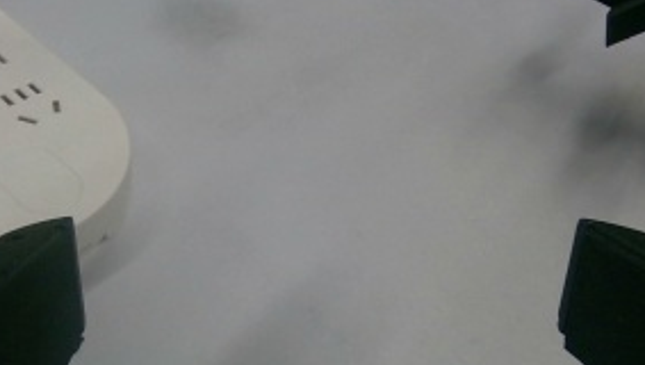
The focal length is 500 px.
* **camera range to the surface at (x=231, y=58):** 31 centimetres
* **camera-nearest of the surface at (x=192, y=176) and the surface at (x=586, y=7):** the surface at (x=192, y=176)
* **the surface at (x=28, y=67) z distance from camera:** 21 centimetres
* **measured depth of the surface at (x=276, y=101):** 29 centimetres
